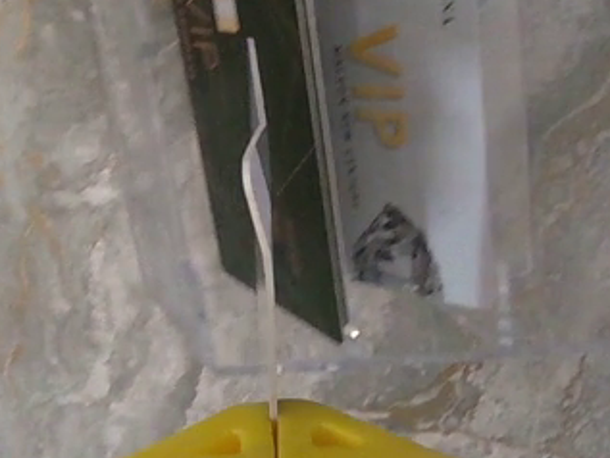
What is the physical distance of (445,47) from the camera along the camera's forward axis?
5.90 inches

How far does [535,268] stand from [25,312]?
0.492ft

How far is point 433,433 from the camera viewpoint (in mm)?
250

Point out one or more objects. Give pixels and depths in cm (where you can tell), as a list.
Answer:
- clear tray [585, 108]
- thin pale card [268, 281]
- pale VIP card [432, 108]: 16.0 cm

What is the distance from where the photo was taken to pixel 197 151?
7.97 inches

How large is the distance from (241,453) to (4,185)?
0.484ft

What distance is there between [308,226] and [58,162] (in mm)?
78

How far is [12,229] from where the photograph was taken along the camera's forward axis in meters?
0.205

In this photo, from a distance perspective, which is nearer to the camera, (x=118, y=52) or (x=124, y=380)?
(x=118, y=52)

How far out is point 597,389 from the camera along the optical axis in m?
0.251

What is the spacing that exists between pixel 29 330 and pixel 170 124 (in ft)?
0.245

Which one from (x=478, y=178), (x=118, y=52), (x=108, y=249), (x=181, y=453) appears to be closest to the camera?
(x=181, y=453)

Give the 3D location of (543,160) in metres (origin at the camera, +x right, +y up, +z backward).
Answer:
(0.067, 0.020, -0.216)

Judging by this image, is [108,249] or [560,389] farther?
[560,389]

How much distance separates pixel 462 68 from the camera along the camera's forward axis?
0.149m

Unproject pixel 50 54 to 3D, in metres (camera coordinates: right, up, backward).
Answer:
(-0.066, 0.045, -0.187)

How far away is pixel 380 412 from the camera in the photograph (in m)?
0.244

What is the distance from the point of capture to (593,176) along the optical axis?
22.0 cm
